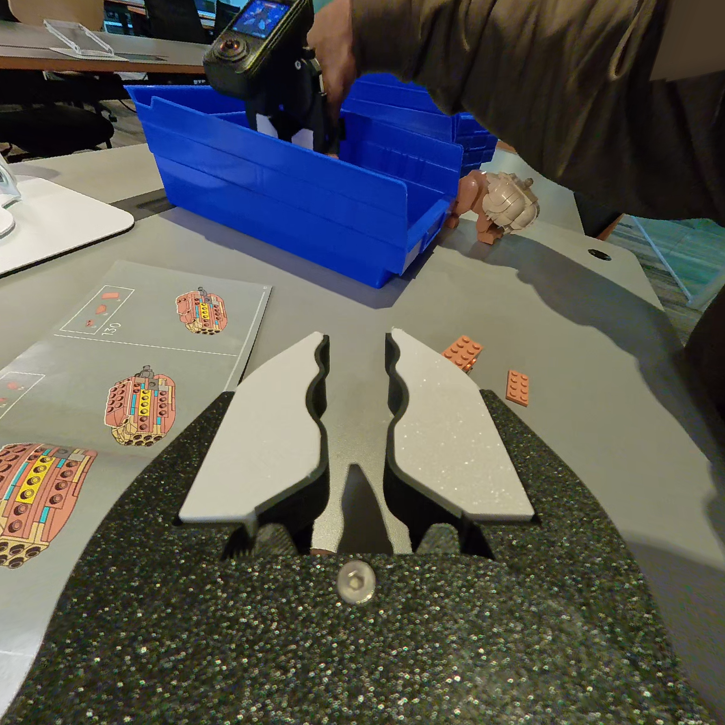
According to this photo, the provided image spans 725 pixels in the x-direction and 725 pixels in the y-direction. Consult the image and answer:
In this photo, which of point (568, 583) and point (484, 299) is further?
point (484, 299)

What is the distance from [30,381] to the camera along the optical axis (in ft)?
0.59

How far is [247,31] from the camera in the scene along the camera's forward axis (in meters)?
0.25

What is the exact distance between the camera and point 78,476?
0.393 ft

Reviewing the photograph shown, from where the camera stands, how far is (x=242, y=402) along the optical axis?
0.09 metres

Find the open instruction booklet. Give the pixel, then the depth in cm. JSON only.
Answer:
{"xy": [138, 369], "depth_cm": 19.9}

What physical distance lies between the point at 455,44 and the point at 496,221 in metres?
0.19

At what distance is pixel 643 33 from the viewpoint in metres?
0.24

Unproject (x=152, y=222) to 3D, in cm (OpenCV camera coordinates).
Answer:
(-21.6, -14.4, 33.2)

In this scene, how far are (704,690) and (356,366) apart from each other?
230 millimetres

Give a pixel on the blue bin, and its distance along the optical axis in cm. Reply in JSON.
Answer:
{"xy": [290, 205], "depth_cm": 29.5}

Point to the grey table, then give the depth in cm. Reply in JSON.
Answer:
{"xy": [497, 306], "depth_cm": 34.3}

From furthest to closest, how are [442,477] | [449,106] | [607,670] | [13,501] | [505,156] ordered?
[505,156]
[449,106]
[13,501]
[442,477]
[607,670]

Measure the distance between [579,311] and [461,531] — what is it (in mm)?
387

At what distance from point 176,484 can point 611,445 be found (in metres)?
0.28

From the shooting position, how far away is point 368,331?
10.83 inches

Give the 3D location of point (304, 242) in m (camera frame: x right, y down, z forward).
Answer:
(-0.057, -0.119, 0.319)

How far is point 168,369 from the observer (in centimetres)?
20.4

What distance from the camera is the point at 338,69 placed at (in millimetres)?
318
